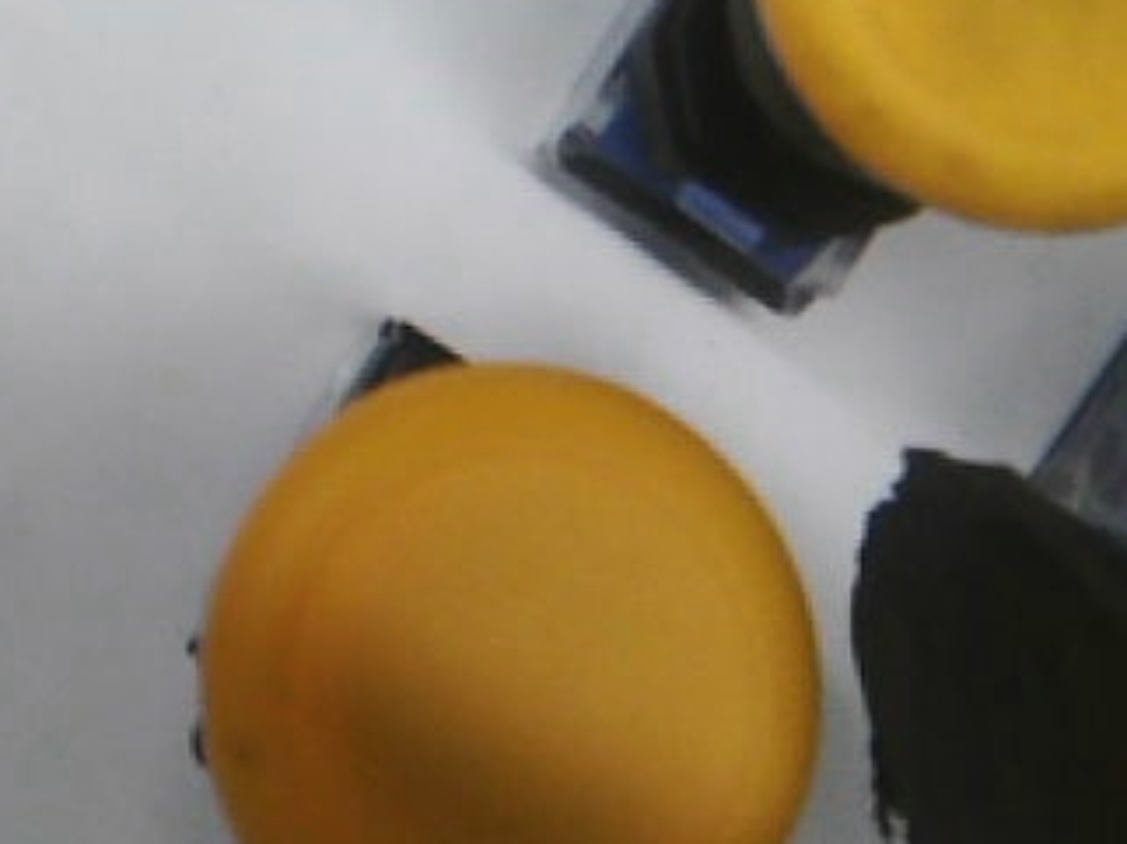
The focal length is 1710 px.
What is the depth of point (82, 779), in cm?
17.4
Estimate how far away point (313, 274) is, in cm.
18.1
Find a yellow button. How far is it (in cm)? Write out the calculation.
Position in the image: (509, 656)
Endpoints: (204, 688), (817, 688)
Size in the image = 817 − 204 = 613 px
True size ≈ 3.7 cm
Depth = focal length × true size ÷ size in the image = 1710 × 3.7 ÷ 613 = 10.3 cm
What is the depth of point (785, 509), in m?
0.182
